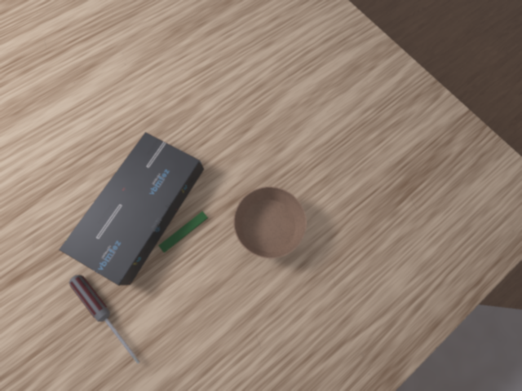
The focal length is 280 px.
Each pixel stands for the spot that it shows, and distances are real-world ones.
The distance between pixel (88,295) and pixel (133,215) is 103 millimetres.
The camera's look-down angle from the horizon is 74°.
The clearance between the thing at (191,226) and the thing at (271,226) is 41 millimetres.
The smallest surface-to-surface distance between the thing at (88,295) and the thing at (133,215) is 16 millimetres.
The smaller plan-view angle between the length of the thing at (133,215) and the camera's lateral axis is 62°.
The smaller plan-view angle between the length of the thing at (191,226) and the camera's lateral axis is 40°.
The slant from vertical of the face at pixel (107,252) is 90°.
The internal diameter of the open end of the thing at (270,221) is 84 millimetres.
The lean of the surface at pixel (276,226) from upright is 90°.
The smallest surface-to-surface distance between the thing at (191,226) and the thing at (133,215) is 4 millimetres.
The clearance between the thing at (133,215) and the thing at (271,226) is 71 millimetres.
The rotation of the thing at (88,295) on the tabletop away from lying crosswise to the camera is 46°.
